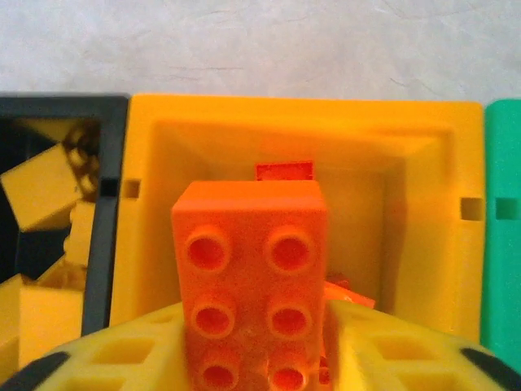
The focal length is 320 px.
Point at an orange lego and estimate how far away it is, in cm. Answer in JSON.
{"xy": [250, 260], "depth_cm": 6.7}
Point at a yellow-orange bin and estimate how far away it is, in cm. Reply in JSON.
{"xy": [301, 111], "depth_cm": 11.0}
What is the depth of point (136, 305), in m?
0.110
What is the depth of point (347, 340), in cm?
6.7
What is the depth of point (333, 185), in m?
0.177
